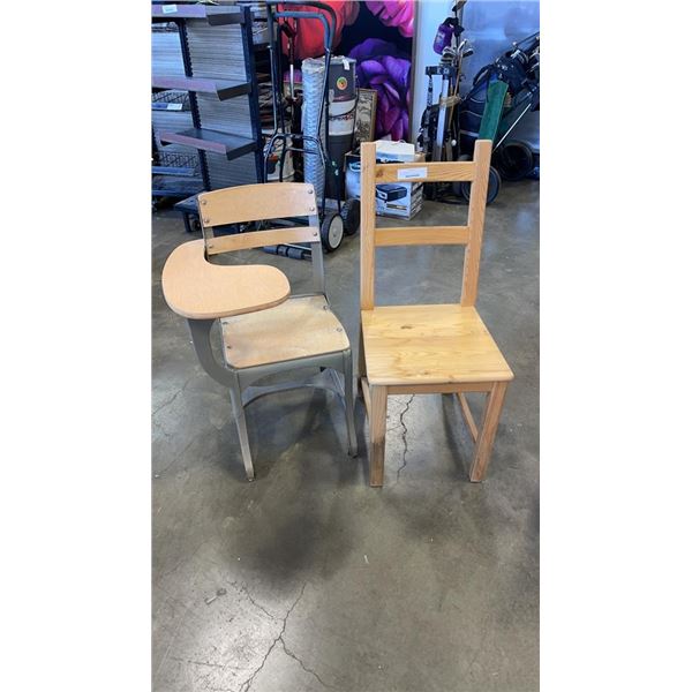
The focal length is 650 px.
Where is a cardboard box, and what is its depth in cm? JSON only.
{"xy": [392, 190], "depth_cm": 337.7}
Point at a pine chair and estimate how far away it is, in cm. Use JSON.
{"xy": [428, 326], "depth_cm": 183.1}
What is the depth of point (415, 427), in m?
2.05
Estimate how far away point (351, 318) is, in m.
2.49
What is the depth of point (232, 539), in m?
1.77
